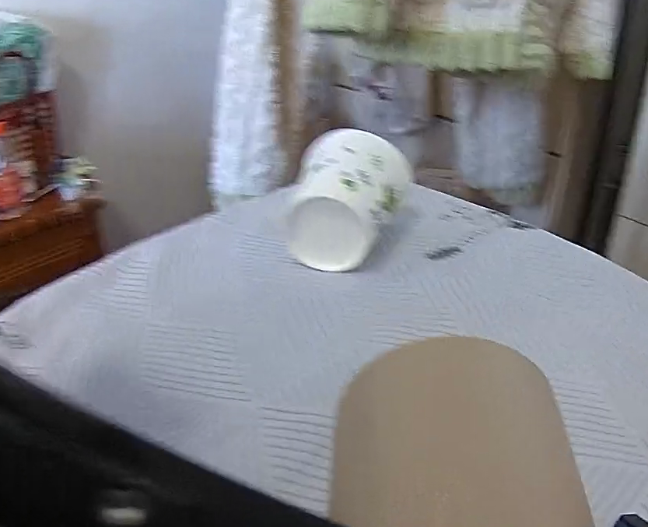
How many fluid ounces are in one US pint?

16 fluid ounces

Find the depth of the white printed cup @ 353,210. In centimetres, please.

32.7 centimeters

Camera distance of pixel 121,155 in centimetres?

137.5 centimeters

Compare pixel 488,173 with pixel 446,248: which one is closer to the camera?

pixel 446,248

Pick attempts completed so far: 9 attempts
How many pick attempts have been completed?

9 attempts have been completed so far.

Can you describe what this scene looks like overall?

A white cup with a green print lies on its side on a table covered with a pale, textured cloth. A rounded tan piece and a dark shape poke in from the bottom of the view. Behind the table are light-coloured fabrics with green trim, and a brown wooden piece of furniture with things on top stands to the left.

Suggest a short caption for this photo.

Paper cup tipped over on a table

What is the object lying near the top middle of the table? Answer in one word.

Cup

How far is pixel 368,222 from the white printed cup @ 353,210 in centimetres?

1.3 centimeters

